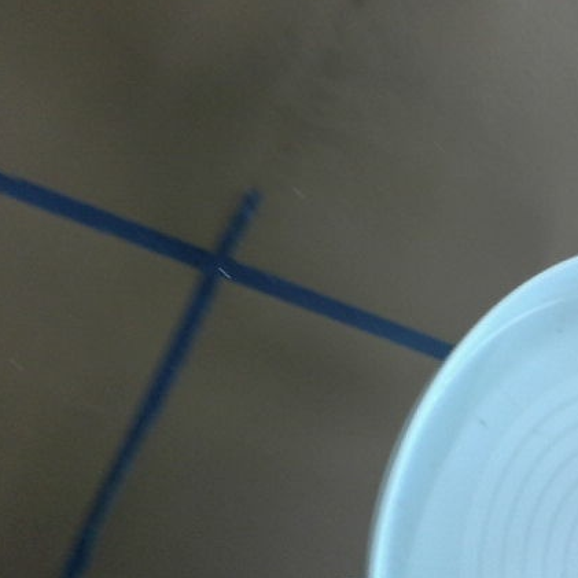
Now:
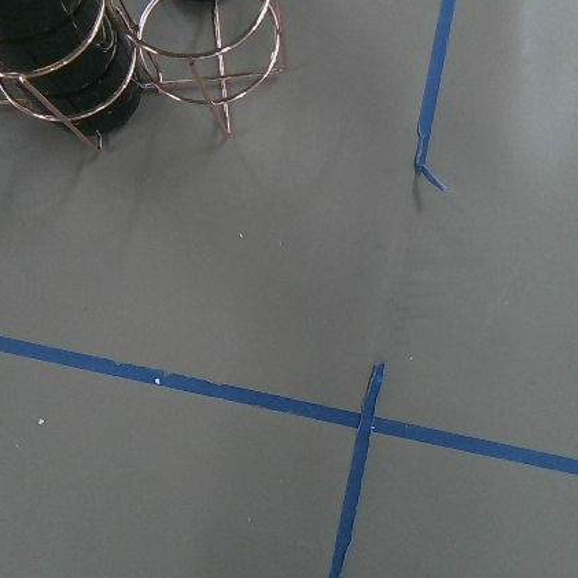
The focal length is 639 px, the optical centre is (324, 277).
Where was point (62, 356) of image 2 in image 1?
out of view
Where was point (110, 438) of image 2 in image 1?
out of view
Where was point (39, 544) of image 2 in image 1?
out of view
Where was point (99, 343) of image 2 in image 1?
out of view
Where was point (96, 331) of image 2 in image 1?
out of view
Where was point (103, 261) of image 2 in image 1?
out of view
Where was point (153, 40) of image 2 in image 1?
out of view
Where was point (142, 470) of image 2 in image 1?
out of view
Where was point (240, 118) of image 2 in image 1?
out of view
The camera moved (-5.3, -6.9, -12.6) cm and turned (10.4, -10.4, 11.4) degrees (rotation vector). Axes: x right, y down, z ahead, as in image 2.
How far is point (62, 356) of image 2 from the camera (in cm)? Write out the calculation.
Same point in image 1: out of view, so can't triangulate
Depth by eye ≈ 41.8 cm
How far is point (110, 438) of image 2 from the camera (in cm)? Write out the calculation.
Same point in image 1: out of view, so can't triangulate
Depth by eye ≈ 41.1 cm
